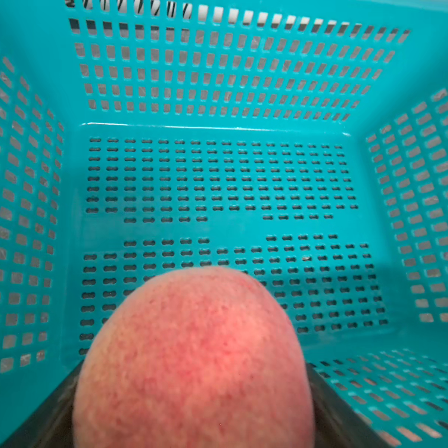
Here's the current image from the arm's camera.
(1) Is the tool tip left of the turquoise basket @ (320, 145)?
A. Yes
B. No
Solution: A. Yes
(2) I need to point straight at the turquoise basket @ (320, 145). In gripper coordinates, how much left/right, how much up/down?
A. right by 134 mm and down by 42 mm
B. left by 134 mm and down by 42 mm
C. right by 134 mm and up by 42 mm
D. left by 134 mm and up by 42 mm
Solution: C. right by 134 mm and up by 42 mm
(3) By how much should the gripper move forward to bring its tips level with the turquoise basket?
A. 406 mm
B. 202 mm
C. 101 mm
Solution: B. 202 mm
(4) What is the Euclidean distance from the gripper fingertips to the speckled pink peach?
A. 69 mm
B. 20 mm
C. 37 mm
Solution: C. 37 mm
